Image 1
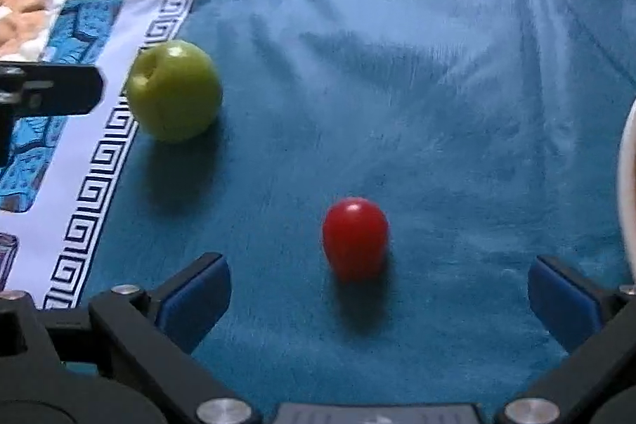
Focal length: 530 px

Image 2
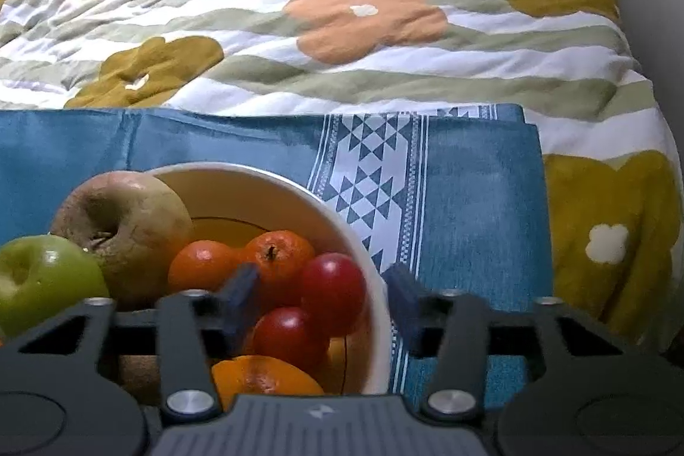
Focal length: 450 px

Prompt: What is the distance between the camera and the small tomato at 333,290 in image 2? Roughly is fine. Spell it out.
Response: one hundred seventy-eight millimetres

